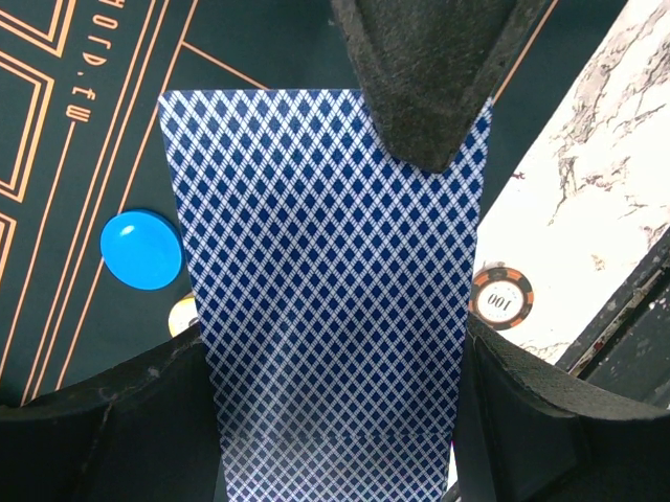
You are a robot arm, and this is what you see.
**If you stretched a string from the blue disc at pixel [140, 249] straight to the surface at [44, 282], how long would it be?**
7.7cm

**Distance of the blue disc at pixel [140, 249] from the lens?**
28.0cm

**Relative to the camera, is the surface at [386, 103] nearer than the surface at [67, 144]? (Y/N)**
Y

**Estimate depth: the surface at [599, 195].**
24.5cm

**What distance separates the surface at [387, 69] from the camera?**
7.3cm

